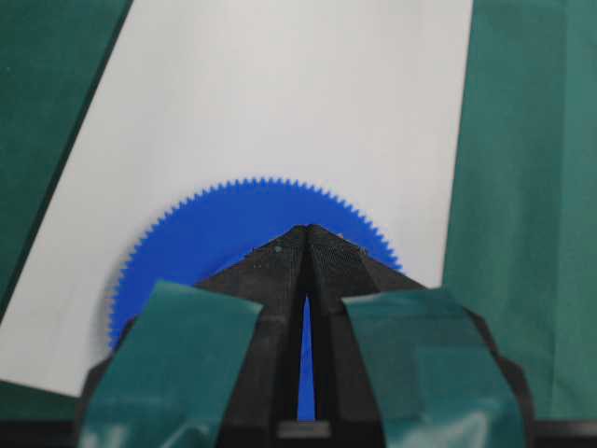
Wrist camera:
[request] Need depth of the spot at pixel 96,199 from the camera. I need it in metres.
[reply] 0.325 m
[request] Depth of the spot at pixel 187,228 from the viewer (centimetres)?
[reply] 30.1 cm
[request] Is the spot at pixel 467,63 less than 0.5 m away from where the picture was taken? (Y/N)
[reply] Y
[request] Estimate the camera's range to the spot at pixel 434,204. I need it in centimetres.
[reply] 34.1 cm
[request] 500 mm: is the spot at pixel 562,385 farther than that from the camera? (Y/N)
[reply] N
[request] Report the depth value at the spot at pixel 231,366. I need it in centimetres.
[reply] 7.2 cm
